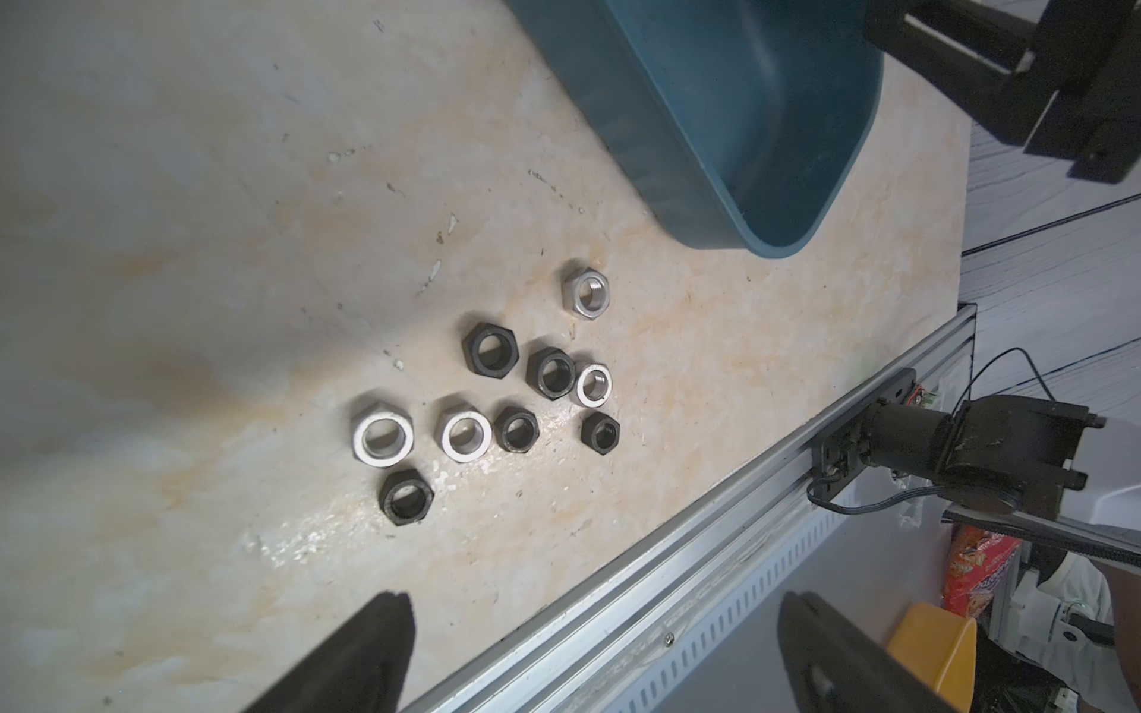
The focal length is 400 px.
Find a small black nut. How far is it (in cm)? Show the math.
Location: (406, 491)
Opposite edges: (388, 476), (422, 519)
Apparent span = sqrt((422 - 388)^2 + (519 - 476)^2) = 55 px
Physical span: about 2.4 cm
Depth = focal length * physical span / apparent span = 400 * 2.4 / 55 = 17.5 cm
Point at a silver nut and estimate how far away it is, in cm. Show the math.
Location: (588, 288)
Opposite edges: (569, 311), (604, 276)
Apparent span = sqrt((604 - 569)^2 + (311 - 276)^2) = 49 px
Physical span: about 2.7 cm
Depth = focal length * physical span / apparent span = 400 * 2.7 / 49 = 22.0 cm
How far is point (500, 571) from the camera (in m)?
0.223
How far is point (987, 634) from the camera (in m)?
1.117
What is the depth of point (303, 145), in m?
0.149
